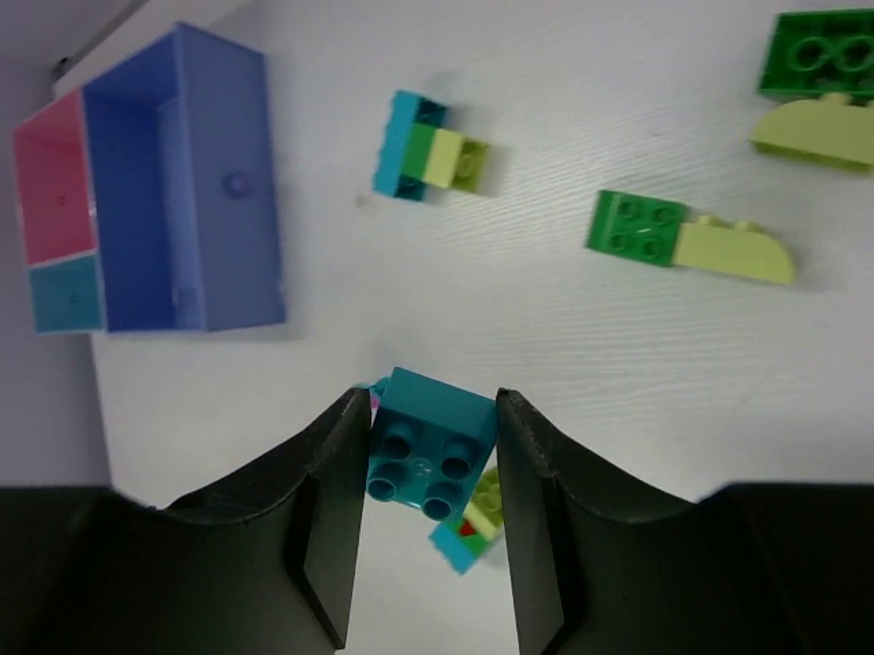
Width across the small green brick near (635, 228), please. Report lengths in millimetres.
To fit around the small green brick near (635, 228), the fingers should spread 31 mm.
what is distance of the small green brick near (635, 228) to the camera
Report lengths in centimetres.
From the lens, the small green brick near (635, 228) is about 26.4 cm away.
